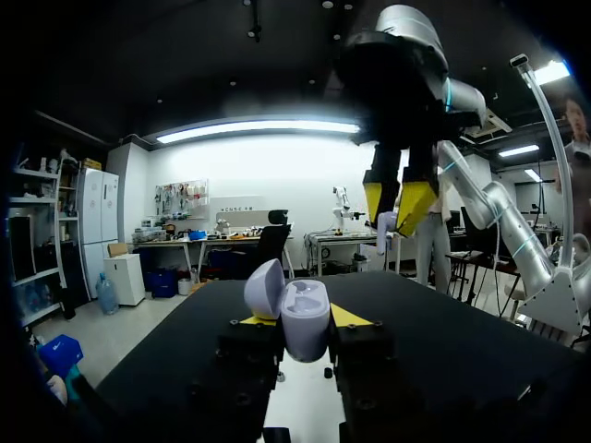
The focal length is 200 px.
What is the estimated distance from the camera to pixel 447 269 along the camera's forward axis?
148.3 centimetres

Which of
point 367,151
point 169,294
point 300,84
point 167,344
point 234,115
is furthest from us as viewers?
point 367,151

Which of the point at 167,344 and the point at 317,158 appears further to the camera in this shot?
the point at 317,158

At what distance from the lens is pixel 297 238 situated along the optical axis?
309.6cm

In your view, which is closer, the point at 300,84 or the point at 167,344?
the point at 167,344

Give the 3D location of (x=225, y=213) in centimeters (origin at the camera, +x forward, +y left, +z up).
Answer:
(292.3, 133.7, 30.3)

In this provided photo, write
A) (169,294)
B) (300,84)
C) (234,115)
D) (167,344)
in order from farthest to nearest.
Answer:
(234,115), (300,84), (169,294), (167,344)

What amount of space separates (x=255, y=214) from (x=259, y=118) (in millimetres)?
1521

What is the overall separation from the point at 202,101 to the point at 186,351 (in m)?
3.558

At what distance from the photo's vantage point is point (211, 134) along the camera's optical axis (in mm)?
2909

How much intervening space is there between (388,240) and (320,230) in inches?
43.83

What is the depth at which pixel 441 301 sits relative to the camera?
0.387 meters

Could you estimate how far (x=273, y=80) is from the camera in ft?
7.646

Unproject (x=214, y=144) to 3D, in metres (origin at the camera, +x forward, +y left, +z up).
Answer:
(2.924, 1.680, 1.569)

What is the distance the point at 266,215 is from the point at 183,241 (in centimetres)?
134.2

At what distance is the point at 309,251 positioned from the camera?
109.73 inches

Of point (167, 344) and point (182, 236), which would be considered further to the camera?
point (182, 236)

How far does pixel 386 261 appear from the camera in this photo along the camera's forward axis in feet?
8.081

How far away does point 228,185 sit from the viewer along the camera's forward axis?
2.961 meters

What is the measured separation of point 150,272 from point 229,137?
8.426 ft

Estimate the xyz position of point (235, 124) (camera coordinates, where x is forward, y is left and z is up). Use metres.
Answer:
(2.442, 1.093, 1.621)

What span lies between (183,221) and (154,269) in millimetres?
967

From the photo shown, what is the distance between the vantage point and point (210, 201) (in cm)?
290.7
